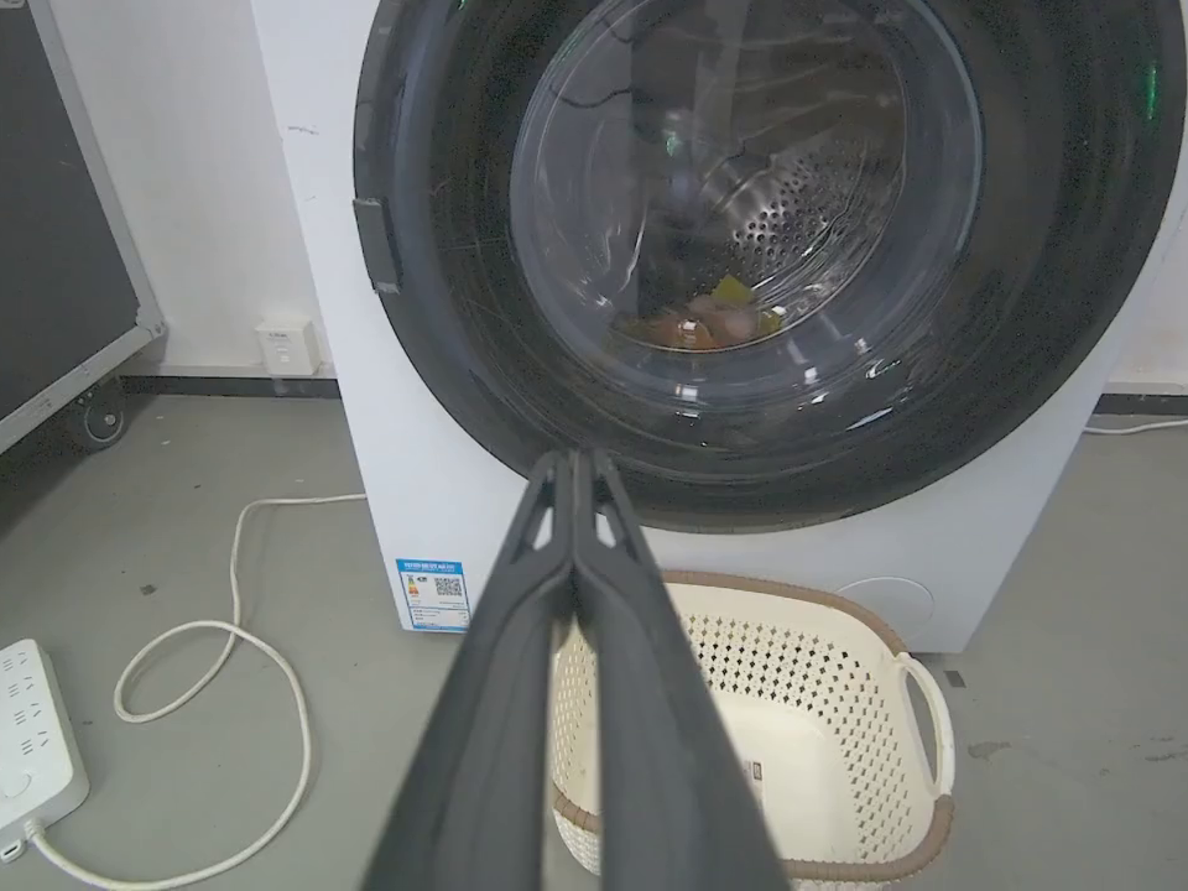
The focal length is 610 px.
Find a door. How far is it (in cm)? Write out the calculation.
Pixel: (1056, 309)
Opposite edges: (389, 266), (1141, 266)
Span in the image = 1141 − 389 = 752 px
True span ≈ 47.3 cm
Distance from the camera = focal length × true span / span in the image = 610 × 47.3 / 752 = 38.4 cm
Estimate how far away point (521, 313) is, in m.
0.450
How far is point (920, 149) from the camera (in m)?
0.384
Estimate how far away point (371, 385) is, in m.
0.494
